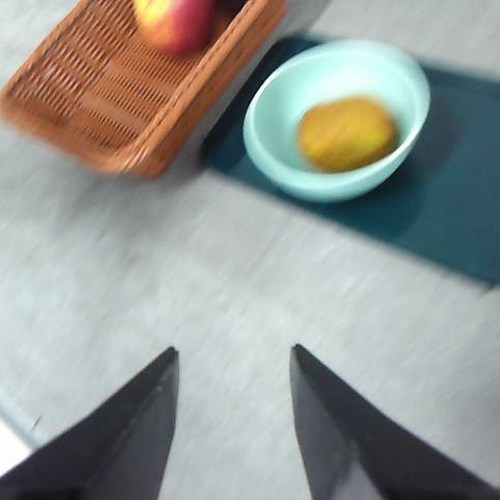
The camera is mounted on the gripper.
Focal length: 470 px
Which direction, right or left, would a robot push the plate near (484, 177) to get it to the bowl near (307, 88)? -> left
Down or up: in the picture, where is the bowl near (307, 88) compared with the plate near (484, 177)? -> up
